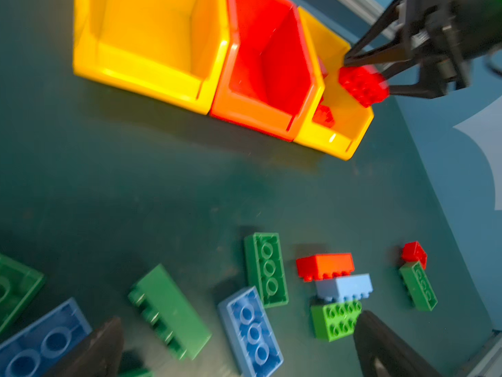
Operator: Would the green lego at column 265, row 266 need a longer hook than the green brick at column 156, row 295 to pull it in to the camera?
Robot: yes
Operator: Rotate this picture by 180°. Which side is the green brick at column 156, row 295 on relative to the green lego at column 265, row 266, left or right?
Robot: right
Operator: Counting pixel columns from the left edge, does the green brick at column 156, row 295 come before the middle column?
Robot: yes
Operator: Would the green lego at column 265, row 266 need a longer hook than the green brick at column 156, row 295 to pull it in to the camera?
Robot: yes
